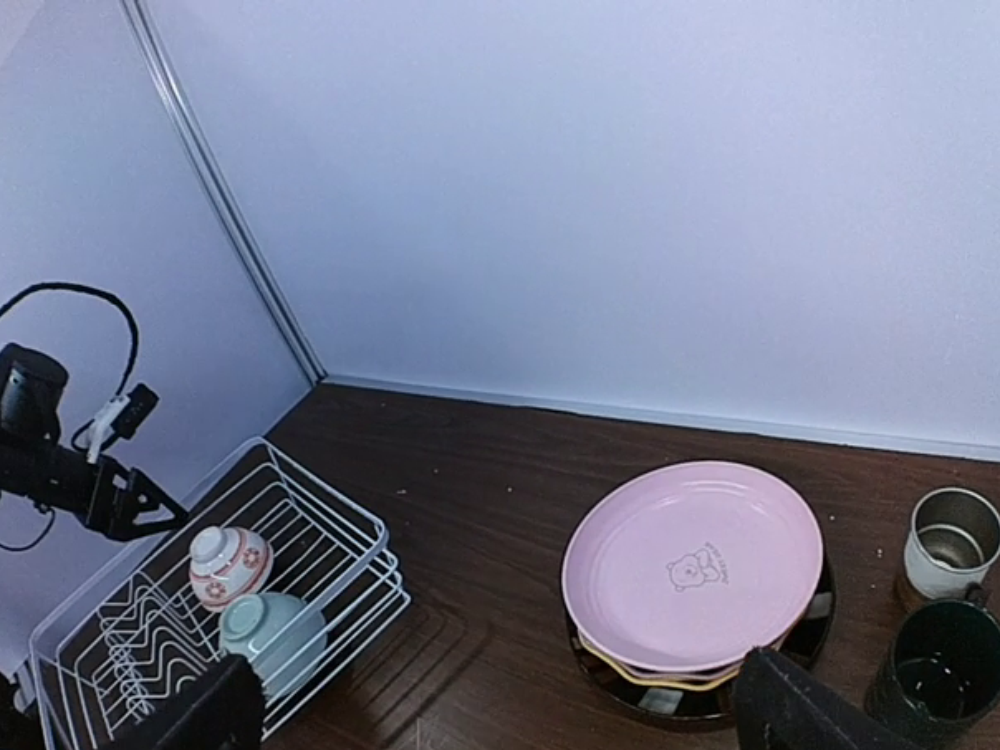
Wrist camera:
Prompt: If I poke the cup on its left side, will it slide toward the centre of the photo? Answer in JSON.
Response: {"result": "no"}

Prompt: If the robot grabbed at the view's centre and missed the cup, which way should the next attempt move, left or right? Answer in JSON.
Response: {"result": "right"}

